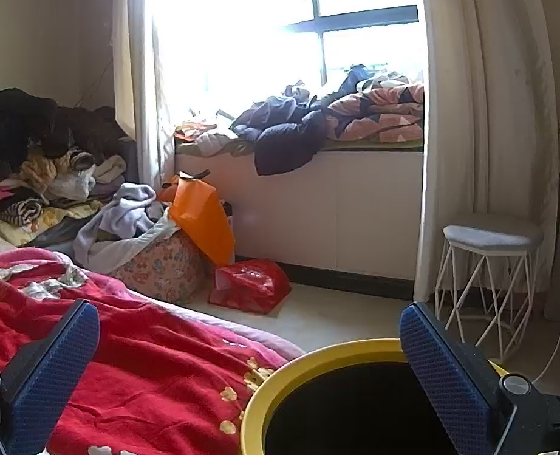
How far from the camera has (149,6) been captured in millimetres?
1762

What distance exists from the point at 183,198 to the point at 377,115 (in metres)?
0.928

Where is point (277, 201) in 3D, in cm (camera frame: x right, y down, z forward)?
(-1.0, -12.2, 179.5)

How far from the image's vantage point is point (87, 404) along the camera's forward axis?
328 millimetres

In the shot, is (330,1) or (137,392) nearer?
(137,392)

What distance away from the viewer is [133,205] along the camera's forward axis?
1609 mm

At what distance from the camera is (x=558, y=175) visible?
3.492 feet

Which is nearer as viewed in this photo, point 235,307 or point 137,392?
point 137,392

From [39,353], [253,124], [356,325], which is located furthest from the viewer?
[253,124]

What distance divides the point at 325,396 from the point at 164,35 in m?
2.133

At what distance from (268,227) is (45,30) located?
2.310m

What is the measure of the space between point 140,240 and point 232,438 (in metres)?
1.352

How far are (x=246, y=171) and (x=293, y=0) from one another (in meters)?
1.316

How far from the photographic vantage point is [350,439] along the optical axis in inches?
16.00

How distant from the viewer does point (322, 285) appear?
1.795 meters

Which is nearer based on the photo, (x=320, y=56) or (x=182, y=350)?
(x=182, y=350)

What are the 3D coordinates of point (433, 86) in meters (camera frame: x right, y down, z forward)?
(0.518, -0.456, 1.103)

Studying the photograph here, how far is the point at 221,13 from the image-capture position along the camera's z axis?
8.043ft

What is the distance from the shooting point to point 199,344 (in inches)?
16.94

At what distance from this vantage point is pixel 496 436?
6.5 cm

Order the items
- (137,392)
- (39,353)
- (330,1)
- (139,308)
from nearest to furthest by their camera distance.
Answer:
(39,353)
(137,392)
(139,308)
(330,1)

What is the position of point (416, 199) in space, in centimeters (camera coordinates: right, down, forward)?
(56.2, -10.7, 145.4)

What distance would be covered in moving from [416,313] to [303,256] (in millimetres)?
1701
